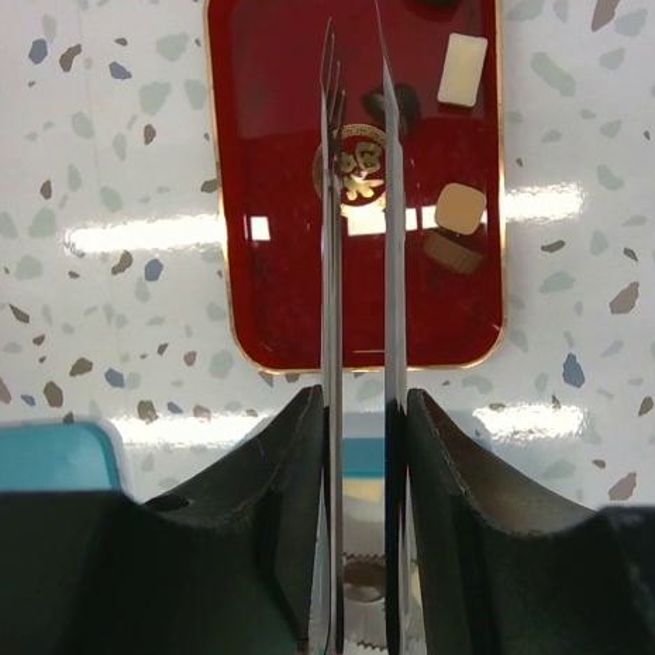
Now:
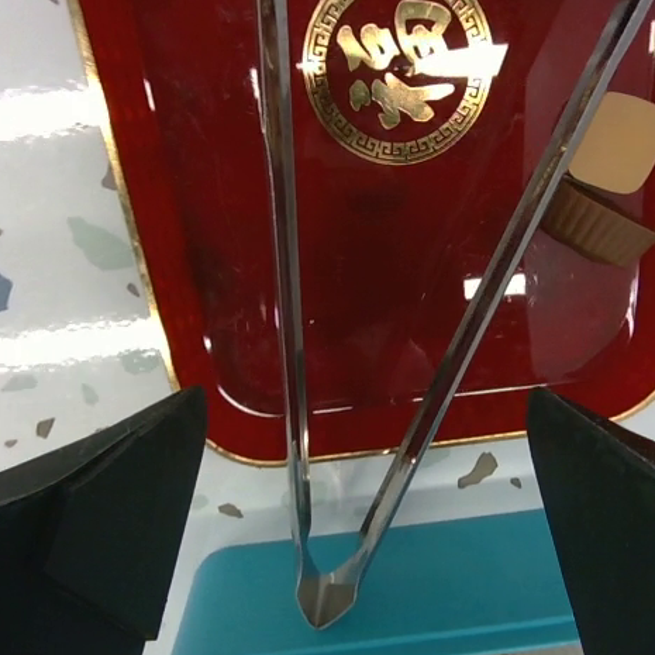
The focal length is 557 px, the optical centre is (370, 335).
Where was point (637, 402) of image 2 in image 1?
[482, 353]
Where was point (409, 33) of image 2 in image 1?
[361, 156]
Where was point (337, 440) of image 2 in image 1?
[313, 363]
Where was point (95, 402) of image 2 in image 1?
[190, 336]
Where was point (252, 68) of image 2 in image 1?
[289, 169]
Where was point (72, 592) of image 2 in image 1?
on the gripper
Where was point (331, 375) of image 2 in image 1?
[316, 330]
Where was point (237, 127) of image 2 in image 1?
[279, 196]
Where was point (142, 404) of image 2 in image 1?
[215, 340]
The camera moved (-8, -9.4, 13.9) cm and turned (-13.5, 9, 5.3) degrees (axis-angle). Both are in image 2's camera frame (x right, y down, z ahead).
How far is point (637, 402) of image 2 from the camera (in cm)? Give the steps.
Match in image 1: (482, 353)
Lens distortion: small
Corrected for the turn = (482, 353) rotated by (13.5, -9, -5.3) degrees = (389, 214)
Parallax in x = 389 − 637 = -248 px
Pixels from centre = 389 − 370 = 19 px
Depth = (focal length × move right − pixels from centre × move ahead) / parallax = (557 × (-8) − 19 × 13.9) / (-248) = (-4456 − 264.1) / (-248) = -4720.1 / (-248) = 19.0 cm
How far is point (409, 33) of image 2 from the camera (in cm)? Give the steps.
Match in image 1: (361, 156)
Lens distortion: small
Corrected for the turn = (361, 156) rotated by (13.5, -9, -5.3) degrees = (240, -3)
Parallax in x = 240 − 409 = -169 px
Pixels from centre = 240 − 370 = -130 px
Depth = (focal length × move right − pixels from centre × move ahead) / parallax = (557 × (-8) − (-130) × 13.9) / (-169) = (-4456 − (-1807)) / (-169) = -2649 / (-169) = 15.7 cm
